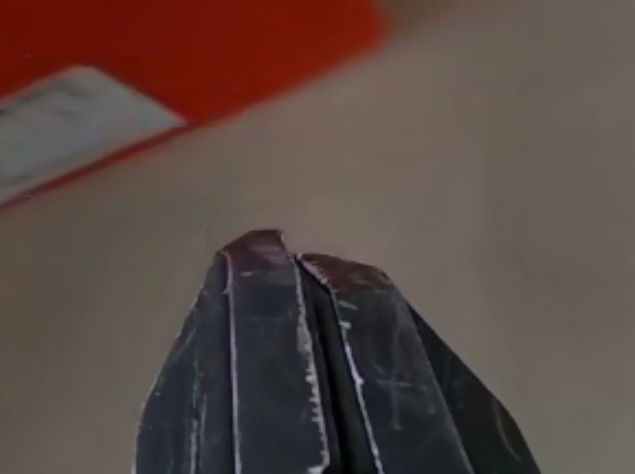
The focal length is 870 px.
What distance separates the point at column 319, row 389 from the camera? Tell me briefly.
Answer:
Maybe 3 inches.
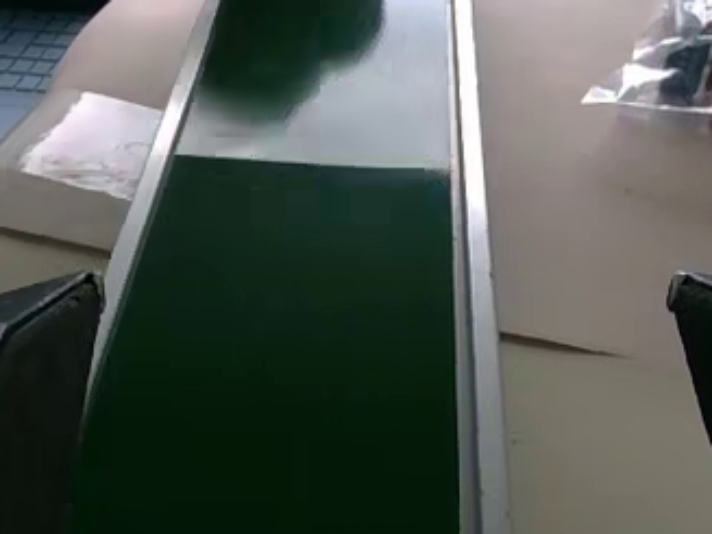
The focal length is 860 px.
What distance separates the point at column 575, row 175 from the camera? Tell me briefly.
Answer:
Maybe 13 inches.
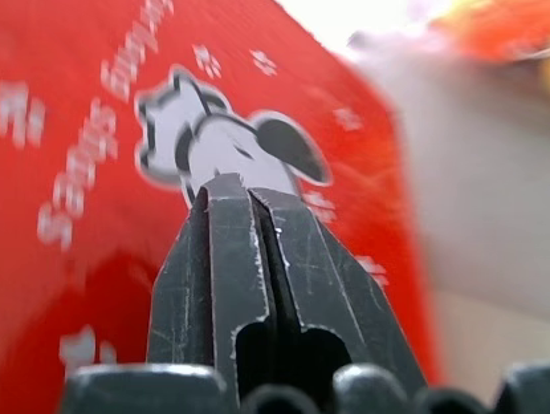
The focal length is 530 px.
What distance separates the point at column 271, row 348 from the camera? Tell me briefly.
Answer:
Maybe 3 inches.
